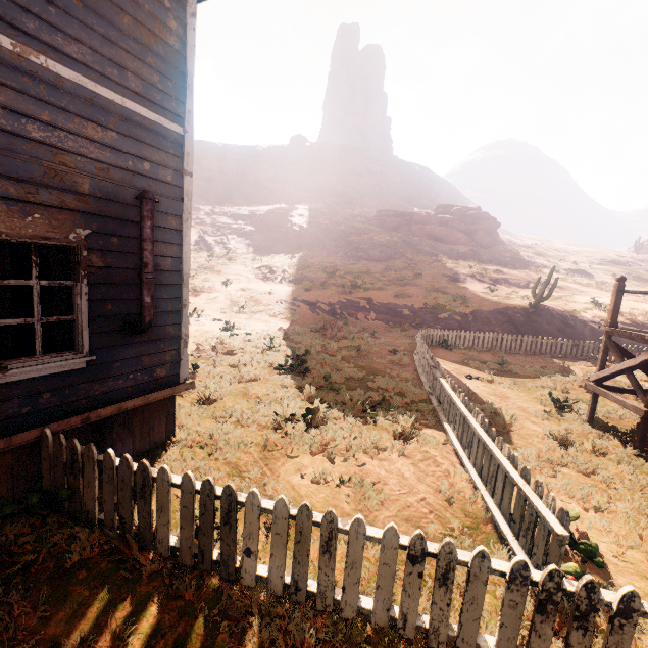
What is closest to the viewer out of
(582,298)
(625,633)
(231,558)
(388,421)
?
(625,633)

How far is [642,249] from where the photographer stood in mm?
64698

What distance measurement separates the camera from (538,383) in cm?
1113

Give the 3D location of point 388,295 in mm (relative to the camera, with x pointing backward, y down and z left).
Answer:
(-24302, -2127, -4784)

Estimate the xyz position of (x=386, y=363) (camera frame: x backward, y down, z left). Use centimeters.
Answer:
(-1221, 149, -233)

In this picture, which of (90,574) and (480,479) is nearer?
(90,574)

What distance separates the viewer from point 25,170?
3.43 meters

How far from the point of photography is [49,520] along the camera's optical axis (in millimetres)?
3707

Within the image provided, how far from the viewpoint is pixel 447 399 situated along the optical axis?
24.1ft

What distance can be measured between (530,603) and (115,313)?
5.83 m

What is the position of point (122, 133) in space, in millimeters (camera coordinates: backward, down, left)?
(-4215, -2463, 2595)

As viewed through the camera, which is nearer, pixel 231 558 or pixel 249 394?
pixel 231 558

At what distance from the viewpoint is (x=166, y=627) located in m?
2.89

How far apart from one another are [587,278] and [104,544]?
4536 cm

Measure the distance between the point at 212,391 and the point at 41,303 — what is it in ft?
14.0

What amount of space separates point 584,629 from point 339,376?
792 cm

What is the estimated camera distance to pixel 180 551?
3.39 metres

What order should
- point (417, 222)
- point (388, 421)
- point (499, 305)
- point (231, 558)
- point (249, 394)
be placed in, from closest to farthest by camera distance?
point (231, 558) → point (388, 421) → point (249, 394) → point (499, 305) → point (417, 222)

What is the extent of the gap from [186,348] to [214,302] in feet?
56.8

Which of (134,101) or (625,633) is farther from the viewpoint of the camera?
(134,101)

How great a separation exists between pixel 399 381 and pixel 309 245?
111 ft

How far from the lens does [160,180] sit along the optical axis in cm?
476

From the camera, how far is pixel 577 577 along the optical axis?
3.73m
